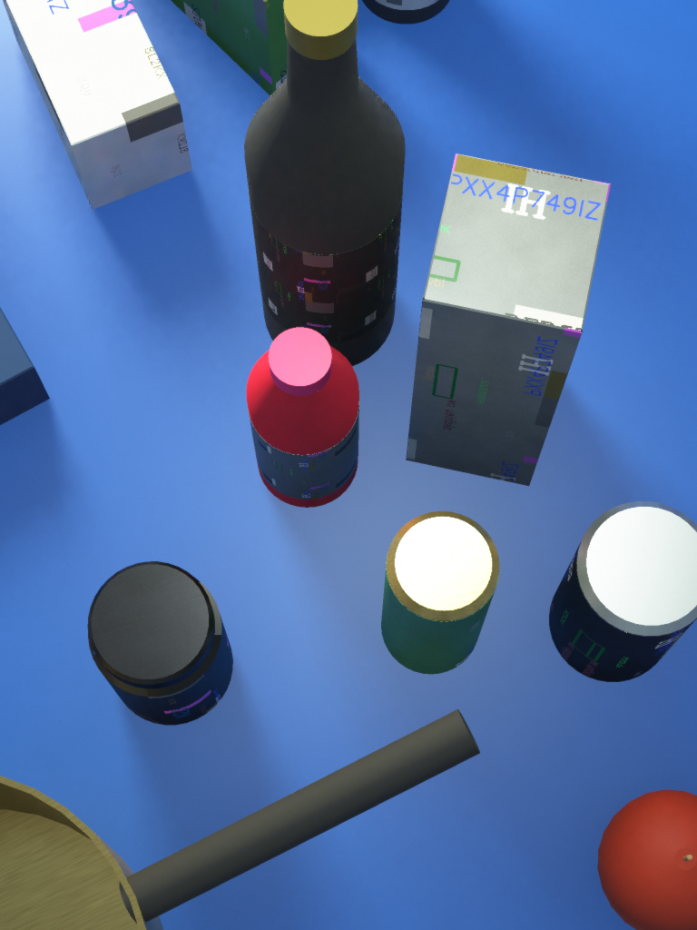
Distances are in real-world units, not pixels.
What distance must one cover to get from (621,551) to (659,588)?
0.025 m

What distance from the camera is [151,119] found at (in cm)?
89.7

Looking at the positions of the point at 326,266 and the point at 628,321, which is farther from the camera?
the point at 628,321

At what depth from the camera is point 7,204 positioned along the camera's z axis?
960 millimetres

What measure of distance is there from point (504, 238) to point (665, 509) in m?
0.159

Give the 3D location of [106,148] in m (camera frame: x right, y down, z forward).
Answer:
(-0.135, -0.177, 0.904)

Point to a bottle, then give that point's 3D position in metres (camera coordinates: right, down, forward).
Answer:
[327,188], at (-0.010, -0.126, 0.736)

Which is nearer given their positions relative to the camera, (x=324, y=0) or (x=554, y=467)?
(x=324, y=0)

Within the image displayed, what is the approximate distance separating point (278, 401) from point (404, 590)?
11.3 cm

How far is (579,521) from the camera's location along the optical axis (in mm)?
898

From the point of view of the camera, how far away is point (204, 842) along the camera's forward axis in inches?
28.62

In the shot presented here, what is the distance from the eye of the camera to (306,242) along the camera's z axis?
2.537 ft

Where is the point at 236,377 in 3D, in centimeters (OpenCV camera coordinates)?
(-6.4, -5.0, 92.5)

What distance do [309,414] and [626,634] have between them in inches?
7.25

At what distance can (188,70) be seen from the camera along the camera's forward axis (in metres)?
0.989

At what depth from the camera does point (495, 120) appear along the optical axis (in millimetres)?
978

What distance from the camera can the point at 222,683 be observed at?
840 millimetres

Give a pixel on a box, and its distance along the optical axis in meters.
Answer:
[103,93], 0.896 meters

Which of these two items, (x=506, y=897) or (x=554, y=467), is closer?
(x=506, y=897)
